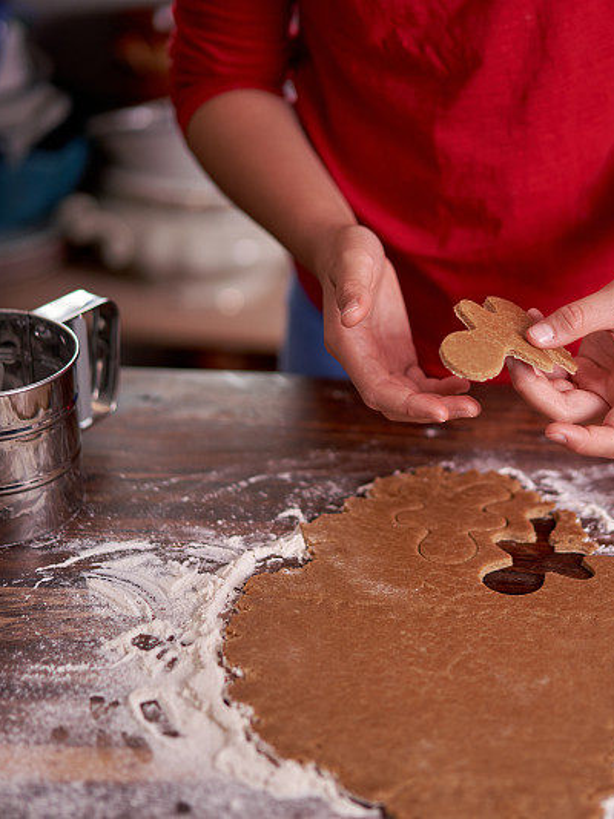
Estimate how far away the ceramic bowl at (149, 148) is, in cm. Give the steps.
Edge pixels: (91, 121), (228, 203)
Real size: about 32.2 cm
Size in pixels = sqrt((228 - 91)^2 + (203 - 121)^2) = 160 px
Focal length: about 1140 px
Depth = focal length * real size / size in pixels = 1140 * 32.2 / 160 = 229.4 cm
